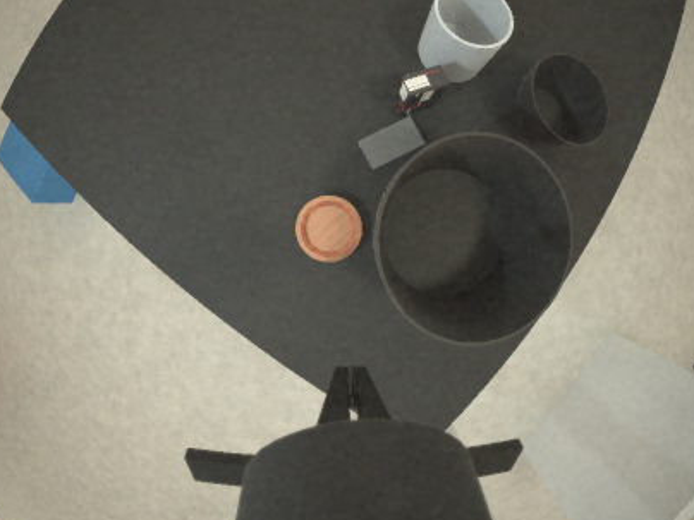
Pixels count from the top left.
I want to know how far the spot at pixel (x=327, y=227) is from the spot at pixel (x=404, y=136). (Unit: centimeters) ~12cm.
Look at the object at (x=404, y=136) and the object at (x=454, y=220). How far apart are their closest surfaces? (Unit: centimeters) ~2cm.
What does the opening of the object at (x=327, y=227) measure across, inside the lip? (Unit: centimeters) ~6cm.
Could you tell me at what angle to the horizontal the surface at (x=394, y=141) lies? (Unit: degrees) ~0°.
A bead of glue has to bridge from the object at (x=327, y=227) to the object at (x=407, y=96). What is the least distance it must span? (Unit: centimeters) ~11cm.
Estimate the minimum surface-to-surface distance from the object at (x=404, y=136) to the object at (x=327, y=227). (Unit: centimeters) ~4cm.
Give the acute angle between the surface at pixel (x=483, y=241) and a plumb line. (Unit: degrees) ~90°.
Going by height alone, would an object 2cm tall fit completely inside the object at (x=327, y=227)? No.
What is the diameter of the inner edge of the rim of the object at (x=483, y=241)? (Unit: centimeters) ~16cm.
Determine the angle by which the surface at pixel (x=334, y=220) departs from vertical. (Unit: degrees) ~90°.
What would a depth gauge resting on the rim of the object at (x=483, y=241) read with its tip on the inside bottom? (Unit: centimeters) ~11cm.
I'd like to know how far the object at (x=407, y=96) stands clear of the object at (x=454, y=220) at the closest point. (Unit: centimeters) ~5cm.
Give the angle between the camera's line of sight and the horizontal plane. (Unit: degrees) ~83°.
